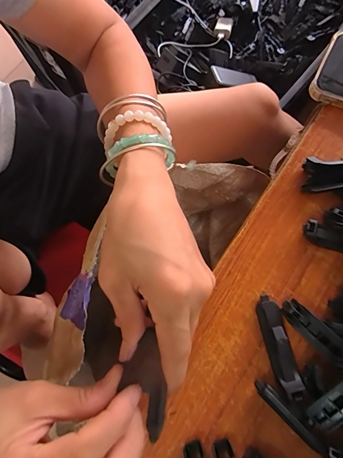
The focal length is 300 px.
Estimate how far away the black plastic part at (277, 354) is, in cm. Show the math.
Opposite edges: (261, 295), (295, 400)
Real span ≈ 8.6 cm
Span in the image = √((295 - 261)² + (400 - 295)²) = 110 px
Distance from the camera = focal length · real span / span in the image = 300 · 8.6 / 110 = 23.5 cm
